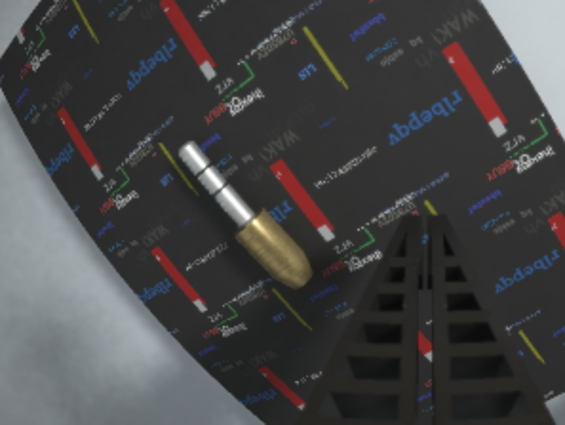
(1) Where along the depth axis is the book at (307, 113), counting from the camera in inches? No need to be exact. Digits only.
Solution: 5
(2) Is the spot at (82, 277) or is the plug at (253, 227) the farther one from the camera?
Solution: spot at (82, 277)
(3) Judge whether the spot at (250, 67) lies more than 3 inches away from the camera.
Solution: yep
